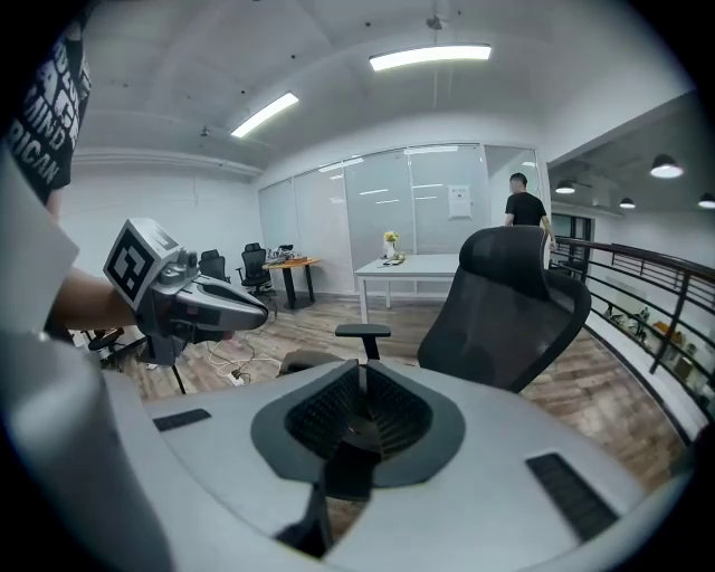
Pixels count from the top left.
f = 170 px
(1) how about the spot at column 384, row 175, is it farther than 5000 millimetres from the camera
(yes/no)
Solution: no
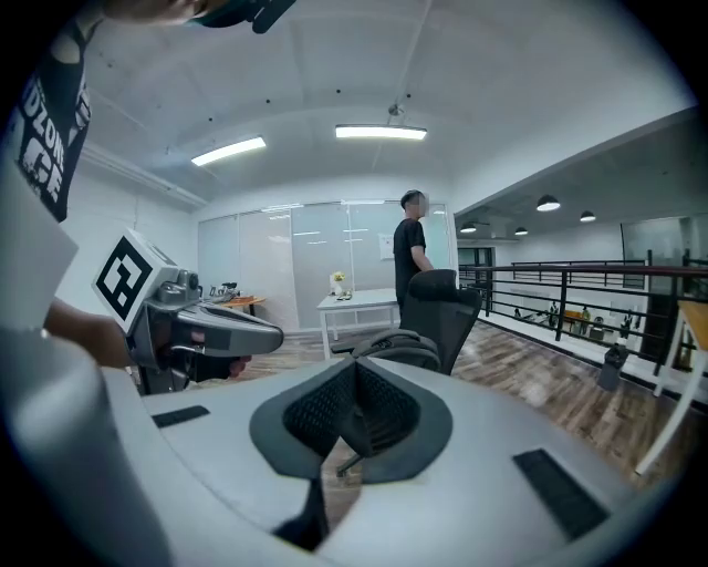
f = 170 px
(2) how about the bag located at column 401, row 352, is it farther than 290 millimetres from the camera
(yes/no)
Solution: yes
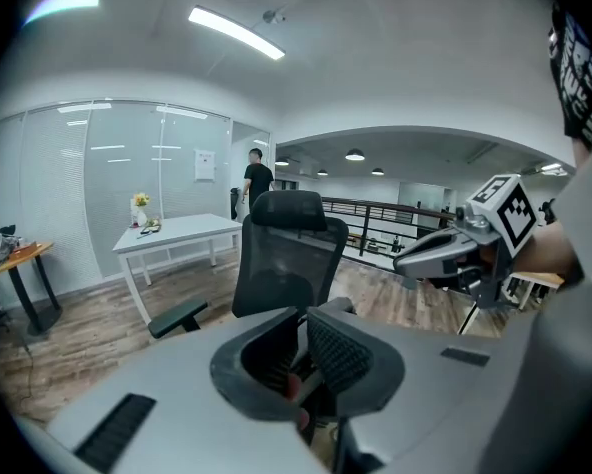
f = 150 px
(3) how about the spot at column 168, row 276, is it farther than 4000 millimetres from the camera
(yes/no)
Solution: no
